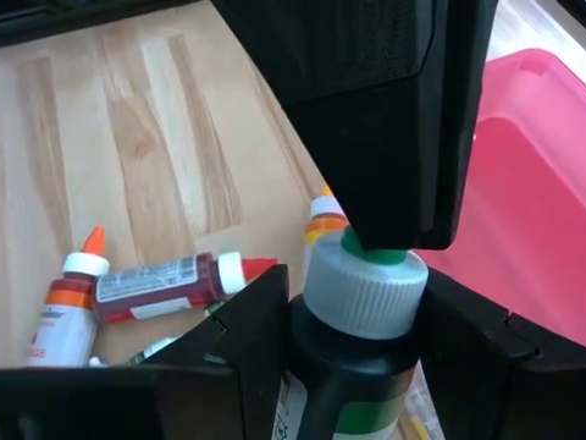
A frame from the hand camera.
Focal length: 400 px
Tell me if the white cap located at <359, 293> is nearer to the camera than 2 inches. No
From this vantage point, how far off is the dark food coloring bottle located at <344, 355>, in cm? The depth is 8.4 centimeters.
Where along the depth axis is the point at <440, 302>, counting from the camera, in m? It's roughly 0.081 meters from the lens.
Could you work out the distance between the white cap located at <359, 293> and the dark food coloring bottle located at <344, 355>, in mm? I get 14 millimeters.
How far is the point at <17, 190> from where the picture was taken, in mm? Around 339 millimeters.
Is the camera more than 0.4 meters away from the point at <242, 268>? No
